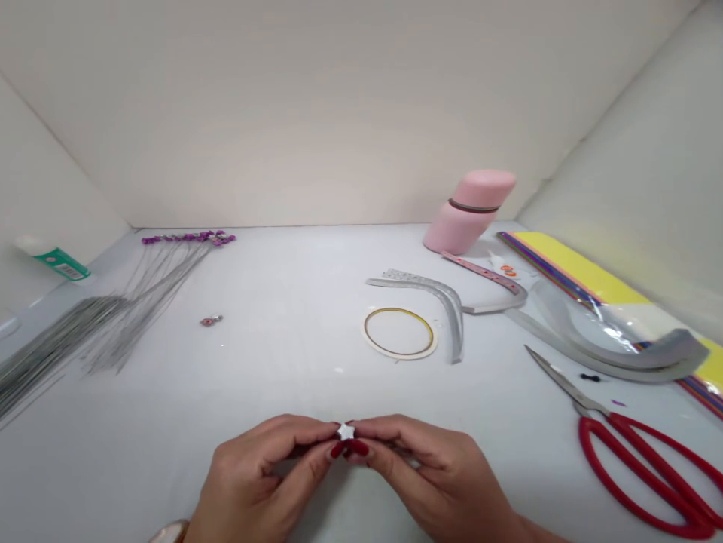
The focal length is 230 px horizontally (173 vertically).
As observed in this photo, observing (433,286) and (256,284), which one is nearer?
(256,284)

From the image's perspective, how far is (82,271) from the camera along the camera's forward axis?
261mm

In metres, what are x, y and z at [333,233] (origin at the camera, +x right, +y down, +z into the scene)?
(-0.057, -0.100, 0.468)

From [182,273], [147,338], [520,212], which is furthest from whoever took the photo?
[520,212]

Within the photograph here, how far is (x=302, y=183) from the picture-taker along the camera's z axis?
0.562 meters

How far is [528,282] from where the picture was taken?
0.425 meters

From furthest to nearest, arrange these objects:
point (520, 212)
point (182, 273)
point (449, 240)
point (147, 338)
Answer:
1. point (520, 212)
2. point (449, 240)
3. point (182, 273)
4. point (147, 338)

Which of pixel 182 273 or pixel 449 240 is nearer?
pixel 182 273

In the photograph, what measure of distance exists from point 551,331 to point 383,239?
28.9 cm

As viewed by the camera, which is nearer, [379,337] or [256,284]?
[379,337]

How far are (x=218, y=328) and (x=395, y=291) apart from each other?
0.253 meters

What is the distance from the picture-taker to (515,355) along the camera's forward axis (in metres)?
0.316

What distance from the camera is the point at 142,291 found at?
0.922 feet

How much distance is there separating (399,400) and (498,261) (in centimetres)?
34.0

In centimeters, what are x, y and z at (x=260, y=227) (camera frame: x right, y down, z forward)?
(-20.8, -12.3, 45.5)

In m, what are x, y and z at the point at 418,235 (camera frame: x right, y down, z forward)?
(0.106, -0.095, 0.501)

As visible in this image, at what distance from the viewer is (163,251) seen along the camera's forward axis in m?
0.351

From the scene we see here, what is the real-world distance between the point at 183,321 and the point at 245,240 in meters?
0.225

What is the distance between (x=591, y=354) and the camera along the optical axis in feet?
1.105

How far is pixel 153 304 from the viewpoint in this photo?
0.269 metres

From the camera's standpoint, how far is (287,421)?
0.163 meters

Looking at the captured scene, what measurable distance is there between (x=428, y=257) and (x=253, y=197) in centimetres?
41.0

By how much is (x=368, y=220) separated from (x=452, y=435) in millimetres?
454
